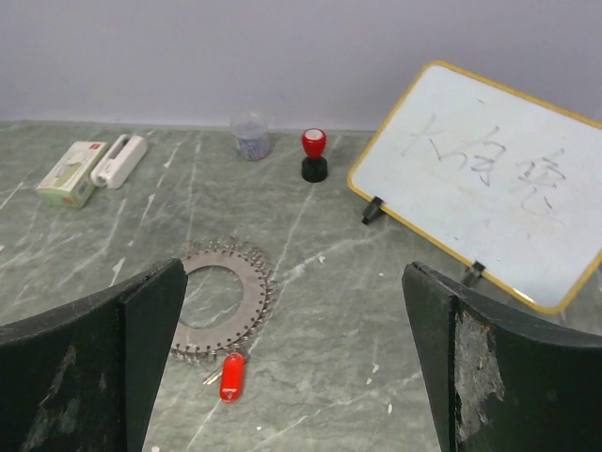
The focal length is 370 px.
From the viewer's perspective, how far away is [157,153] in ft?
2.017

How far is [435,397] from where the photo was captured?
0.372 ft

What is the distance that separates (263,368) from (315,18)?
46.7 cm

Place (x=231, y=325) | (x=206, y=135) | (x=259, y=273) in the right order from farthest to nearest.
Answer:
(x=206, y=135), (x=259, y=273), (x=231, y=325)

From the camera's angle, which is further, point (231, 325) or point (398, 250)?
point (398, 250)

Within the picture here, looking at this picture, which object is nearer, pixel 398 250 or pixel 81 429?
pixel 81 429

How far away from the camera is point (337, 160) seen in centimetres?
59.2

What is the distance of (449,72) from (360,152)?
0.174 m

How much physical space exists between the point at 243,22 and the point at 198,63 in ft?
0.342

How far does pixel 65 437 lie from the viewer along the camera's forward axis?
3.05 inches

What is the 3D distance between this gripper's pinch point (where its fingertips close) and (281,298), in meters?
0.302

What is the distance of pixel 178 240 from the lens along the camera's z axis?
49.9cm

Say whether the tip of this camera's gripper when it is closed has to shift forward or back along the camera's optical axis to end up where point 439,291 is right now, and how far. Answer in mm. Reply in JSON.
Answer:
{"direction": "back", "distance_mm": 41}

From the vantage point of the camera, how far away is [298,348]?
15.84 inches

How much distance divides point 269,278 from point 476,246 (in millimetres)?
251

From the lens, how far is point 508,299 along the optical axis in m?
0.433

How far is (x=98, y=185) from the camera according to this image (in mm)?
557

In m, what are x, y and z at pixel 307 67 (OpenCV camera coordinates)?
(-0.002, -0.245, 0.581)

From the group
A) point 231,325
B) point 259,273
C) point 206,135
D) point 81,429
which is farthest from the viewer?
point 206,135

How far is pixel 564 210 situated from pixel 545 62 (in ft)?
0.861

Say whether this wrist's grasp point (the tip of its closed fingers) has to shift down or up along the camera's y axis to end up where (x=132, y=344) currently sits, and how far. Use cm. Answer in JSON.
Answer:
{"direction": "down", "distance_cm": 1.8}

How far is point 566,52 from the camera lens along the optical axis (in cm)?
52.0

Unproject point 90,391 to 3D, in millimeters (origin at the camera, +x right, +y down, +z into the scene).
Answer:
(-51, 39, 85)

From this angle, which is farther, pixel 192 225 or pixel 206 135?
pixel 206 135

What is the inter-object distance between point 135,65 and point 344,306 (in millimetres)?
509

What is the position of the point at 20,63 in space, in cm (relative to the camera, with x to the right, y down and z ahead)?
(-48.1, -26.7, 61.1)

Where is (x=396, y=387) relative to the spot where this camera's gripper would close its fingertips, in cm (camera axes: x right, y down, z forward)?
(9.3, 15.0, 22.5)
